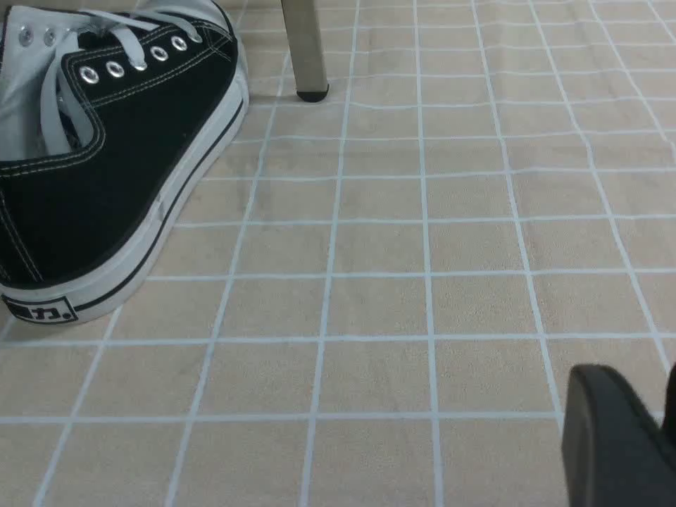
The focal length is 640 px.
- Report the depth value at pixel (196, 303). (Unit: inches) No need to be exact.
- approximately 13 inches
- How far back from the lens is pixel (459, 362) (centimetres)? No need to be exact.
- approximately 28 centimetres
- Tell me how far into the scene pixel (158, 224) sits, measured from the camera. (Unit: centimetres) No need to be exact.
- approximately 35 centimetres
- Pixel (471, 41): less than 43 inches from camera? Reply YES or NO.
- YES
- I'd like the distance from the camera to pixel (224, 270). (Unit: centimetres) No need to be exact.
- approximately 34 centimetres
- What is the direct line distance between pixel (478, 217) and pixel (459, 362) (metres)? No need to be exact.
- approximately 0.10 metres
